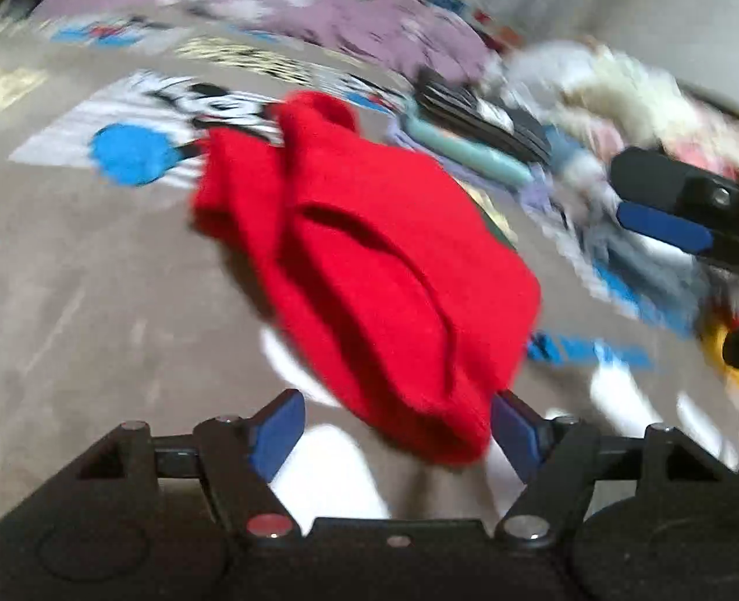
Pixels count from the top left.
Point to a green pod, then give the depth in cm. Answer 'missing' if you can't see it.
missing
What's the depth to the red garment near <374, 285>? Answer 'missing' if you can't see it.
20.0 cm
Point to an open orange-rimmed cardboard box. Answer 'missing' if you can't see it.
missing
